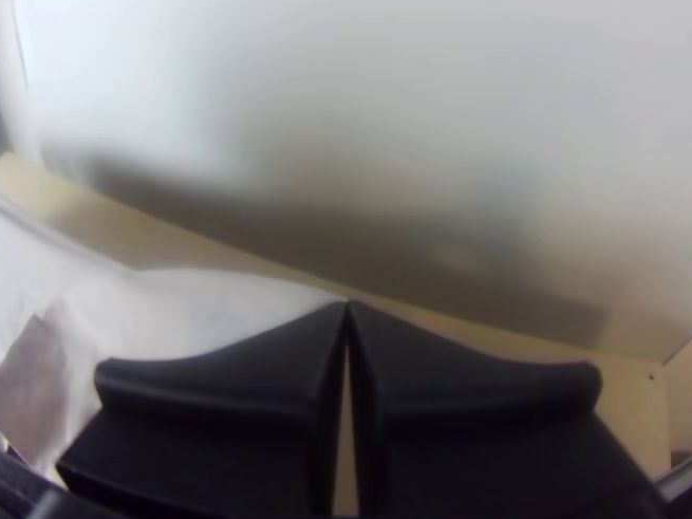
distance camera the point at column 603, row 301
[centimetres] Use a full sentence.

The point at column 603, row 301 sits 48 centimetres from the camera.

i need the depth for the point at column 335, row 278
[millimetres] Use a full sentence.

Relative to the camera, the point at column 335, row 278 sits at a depth of 672 millimetres.

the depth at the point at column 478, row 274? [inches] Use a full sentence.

The camera is separated from the point at column 478, row 274 by 21 inches.

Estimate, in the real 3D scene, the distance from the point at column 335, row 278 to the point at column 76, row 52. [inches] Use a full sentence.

A straight line from the point at column 335, row 278 to the point at column 76, row 52 would be 30 inches long.

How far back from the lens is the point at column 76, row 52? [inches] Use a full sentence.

Seen from the camera, the point at column 76, row 52 lies at a depth of 21 inches.

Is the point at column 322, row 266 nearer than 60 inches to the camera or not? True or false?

true

